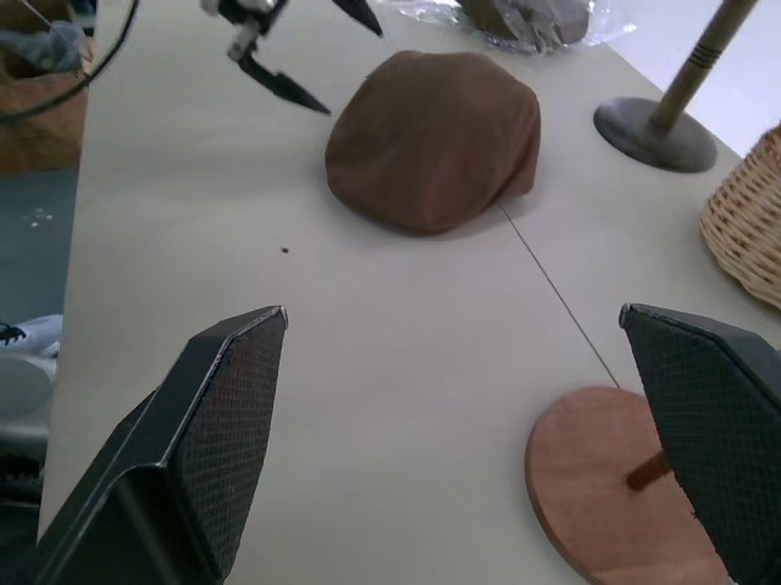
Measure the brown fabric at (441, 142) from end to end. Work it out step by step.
Real size ≈ 20.2 cm
Endpoints: (330, 140), (538, 145)
Size in the image = √((538 − 330)² + (145 − 140)²) = 208 px
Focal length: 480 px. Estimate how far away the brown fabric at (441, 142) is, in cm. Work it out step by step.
Distance from the camera = focal length × real size ÷ size in the image = 480 × 20.2 ÷ 208 = 46.6 cm
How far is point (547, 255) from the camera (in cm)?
45.7
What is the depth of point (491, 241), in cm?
45.8
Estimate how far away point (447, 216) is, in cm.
44.5
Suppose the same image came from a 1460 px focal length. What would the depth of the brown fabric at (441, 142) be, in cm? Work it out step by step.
Distance from the camera = focal length × real size ÷ size in the image = 1460 × 20.2 ÷ 208 = 141.8 cm
